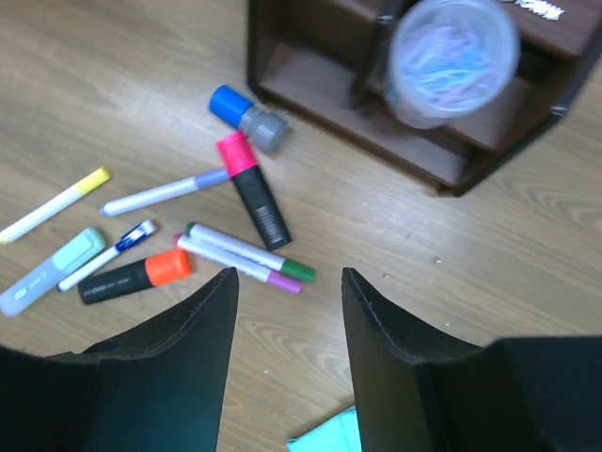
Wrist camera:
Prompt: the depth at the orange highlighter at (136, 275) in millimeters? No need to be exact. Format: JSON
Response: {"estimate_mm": 328}

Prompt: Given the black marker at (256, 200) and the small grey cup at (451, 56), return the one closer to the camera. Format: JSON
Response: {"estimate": "small grey cup"}

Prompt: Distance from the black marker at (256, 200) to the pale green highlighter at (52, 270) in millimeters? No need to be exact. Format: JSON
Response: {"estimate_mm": 200}

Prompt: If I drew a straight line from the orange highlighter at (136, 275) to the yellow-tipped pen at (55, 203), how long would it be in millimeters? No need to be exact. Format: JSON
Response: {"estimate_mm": 103}

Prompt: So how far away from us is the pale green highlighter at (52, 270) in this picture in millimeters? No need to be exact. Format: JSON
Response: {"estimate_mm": 334}

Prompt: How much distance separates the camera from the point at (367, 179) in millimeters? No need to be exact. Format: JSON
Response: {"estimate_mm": 326}

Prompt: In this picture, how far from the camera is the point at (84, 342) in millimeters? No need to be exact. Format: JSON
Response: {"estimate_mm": 351}

